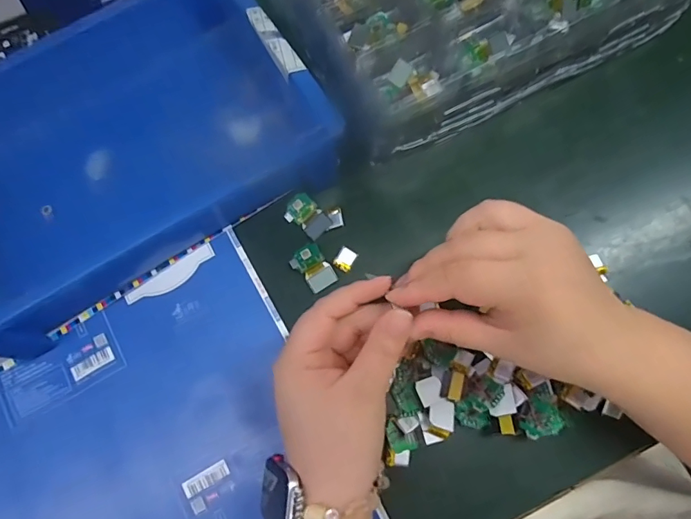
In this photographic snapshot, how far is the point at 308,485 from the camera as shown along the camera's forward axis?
0.819 feet

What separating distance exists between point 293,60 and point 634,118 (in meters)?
0.291

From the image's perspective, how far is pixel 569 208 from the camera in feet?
1.198

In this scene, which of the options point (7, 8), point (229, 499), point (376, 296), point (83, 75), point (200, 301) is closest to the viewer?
point (376, 296)

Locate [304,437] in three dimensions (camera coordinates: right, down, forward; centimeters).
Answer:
(-2.3, 10.0, 25.5)

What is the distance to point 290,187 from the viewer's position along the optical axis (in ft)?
1.229

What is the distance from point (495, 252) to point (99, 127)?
0.369m

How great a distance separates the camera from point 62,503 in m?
0.328

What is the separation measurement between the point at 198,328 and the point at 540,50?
343mm

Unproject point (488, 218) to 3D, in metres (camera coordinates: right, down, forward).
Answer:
(0.081, -0.023, 0.259)

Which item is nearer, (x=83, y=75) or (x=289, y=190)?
(x=289, y=190)

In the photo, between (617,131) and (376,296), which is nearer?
(376,296)

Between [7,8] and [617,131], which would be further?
[7,8]

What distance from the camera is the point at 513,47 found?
0.352m

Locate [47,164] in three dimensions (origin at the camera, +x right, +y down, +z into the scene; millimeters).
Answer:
(-255, -81, 391)

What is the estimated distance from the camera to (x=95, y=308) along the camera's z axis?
357 millimetres

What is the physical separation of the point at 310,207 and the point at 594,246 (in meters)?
0.228

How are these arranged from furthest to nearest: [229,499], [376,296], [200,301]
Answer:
[200,301] → [229,499] → [376,296]

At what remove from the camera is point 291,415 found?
10.22 inches

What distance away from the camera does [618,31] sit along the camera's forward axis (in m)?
0.372

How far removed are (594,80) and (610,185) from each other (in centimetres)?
10.1

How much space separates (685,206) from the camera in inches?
14.52

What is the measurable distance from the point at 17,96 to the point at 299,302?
0.308 m
